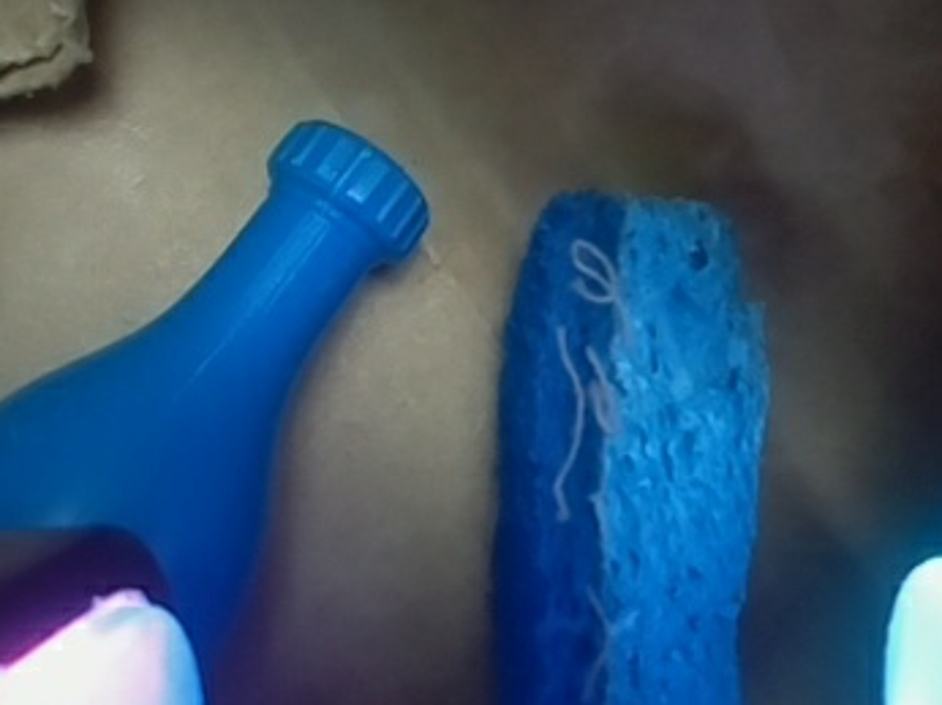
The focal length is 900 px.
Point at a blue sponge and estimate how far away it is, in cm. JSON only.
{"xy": [635, 382], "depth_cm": 8.3}
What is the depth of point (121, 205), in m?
0.100
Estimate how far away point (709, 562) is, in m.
0.083
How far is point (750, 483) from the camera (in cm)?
8.4
